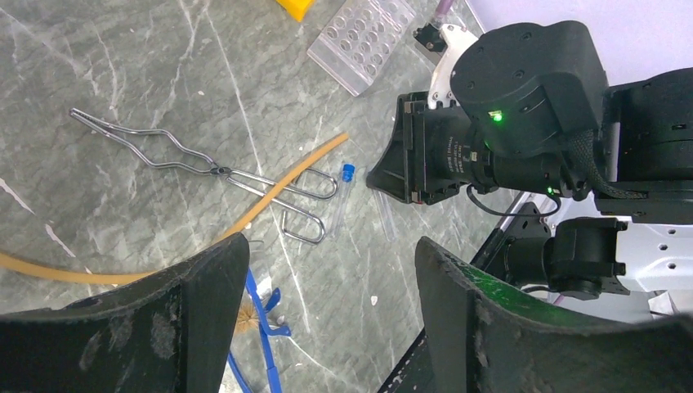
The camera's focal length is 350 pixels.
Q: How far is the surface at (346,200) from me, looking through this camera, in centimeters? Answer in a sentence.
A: From the viewpoint of this photo, the surface at (346,200) is 38.6 centimeters away.
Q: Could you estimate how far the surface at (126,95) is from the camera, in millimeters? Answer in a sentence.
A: The surface at (126,95) lies at roughly 298 millimeters from the camera.
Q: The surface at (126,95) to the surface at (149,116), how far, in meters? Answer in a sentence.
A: The real-world distance between the surface at (126,95) and the surface at (149,116) is approximately 0.024 meters.
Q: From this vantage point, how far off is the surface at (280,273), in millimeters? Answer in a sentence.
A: From the lens, the surface at (280,273) is about 341 millimeters away.
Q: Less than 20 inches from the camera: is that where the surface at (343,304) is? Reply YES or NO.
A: YES
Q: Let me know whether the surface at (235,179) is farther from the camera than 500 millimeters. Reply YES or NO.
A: NO
